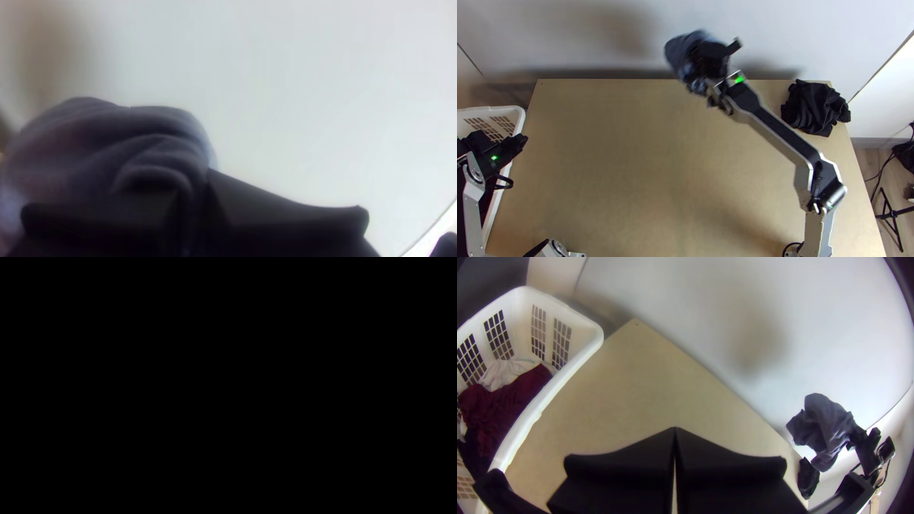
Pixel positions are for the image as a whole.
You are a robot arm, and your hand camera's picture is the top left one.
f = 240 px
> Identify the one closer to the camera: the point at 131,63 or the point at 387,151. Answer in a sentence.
That's the point at 131,63.
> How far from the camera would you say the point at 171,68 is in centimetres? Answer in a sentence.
I'd say 35.0 cm.
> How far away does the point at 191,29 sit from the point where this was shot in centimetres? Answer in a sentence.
I'd estimate 32.8 cm.
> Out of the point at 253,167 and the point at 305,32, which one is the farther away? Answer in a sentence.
The point at 253,167 lies farther out.
